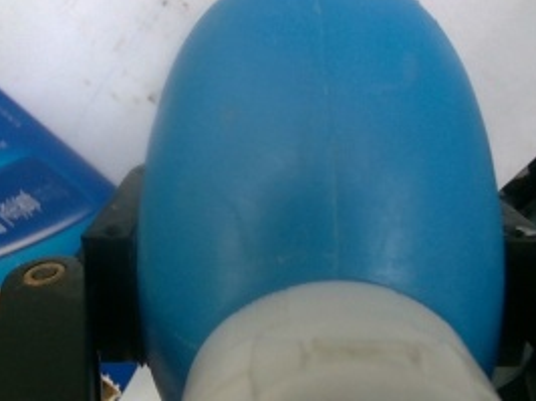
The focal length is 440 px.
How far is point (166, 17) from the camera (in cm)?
34.3
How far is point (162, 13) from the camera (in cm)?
34.3
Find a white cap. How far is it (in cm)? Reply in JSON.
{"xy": [337, 341], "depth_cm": 5.1}
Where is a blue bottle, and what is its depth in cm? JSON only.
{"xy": [319, 188], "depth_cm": 6.7}
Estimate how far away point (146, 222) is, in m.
0.08
